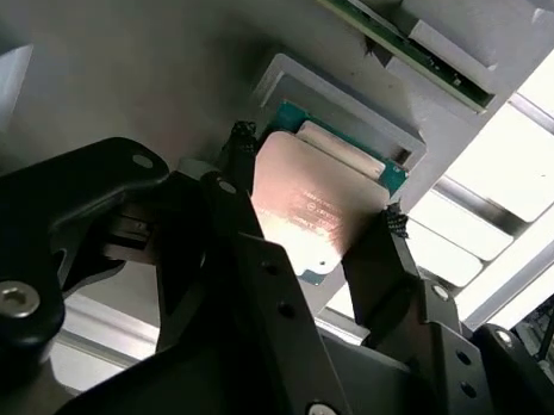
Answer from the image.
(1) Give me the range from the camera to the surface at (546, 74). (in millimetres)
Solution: approx. 159 millimetres
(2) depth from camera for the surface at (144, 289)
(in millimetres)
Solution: approx. 202 millimetres
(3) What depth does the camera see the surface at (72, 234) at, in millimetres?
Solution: approx. 88 millimetres
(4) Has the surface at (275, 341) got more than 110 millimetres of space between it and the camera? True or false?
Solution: false
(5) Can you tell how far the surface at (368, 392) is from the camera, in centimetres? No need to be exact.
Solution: approx. 8 centimetres
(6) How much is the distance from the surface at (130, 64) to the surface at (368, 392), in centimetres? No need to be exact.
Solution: approx. 12 centimetres
